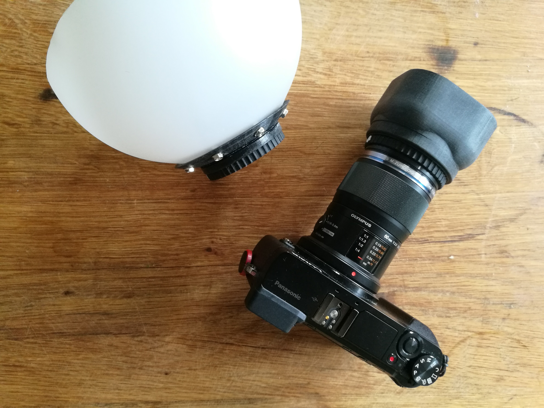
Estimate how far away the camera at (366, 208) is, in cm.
26.6
